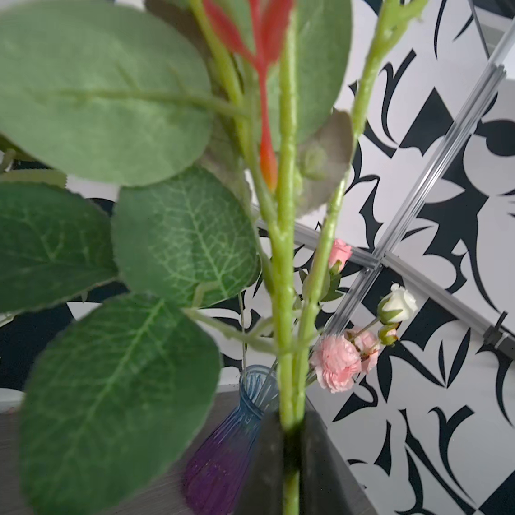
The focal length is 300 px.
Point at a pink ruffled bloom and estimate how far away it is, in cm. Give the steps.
Pixel: (336, 359)
Edges: (315, 370), (359, 355)
Size in the image = √((359 − 315)² + (370 − 355)²) = 46 px
True size ≈ 6.5 cm
Distance = focal length × true size ÷ size in the image = 300 × 6.5 ÷ 46 = 42.4 cm
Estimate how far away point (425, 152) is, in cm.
76.5
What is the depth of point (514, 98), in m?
0.714
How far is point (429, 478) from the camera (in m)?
0.675
